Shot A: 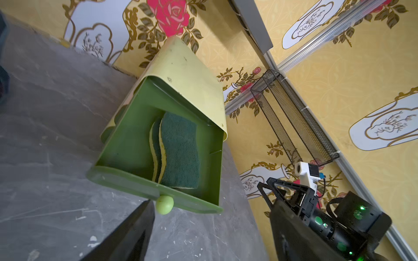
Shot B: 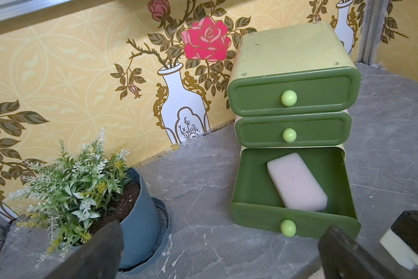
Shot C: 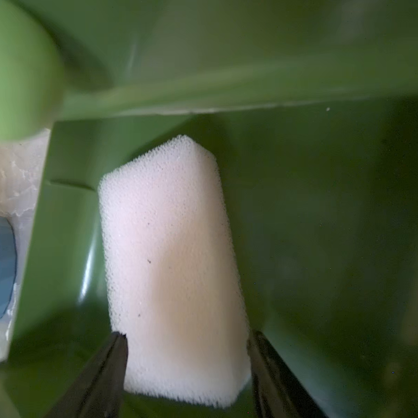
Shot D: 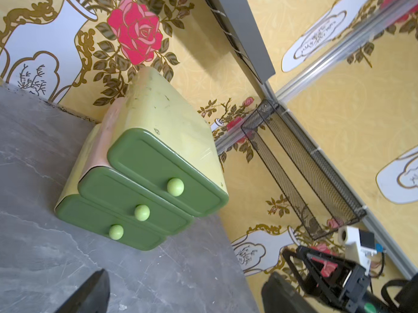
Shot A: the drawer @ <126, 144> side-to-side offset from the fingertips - 4.9 inches left
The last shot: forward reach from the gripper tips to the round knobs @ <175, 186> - 6.8 inches
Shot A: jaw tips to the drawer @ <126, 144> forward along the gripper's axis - 4.7 inches
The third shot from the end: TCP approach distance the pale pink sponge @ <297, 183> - 7.9 inches
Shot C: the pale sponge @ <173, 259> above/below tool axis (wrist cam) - 0.5 inches up
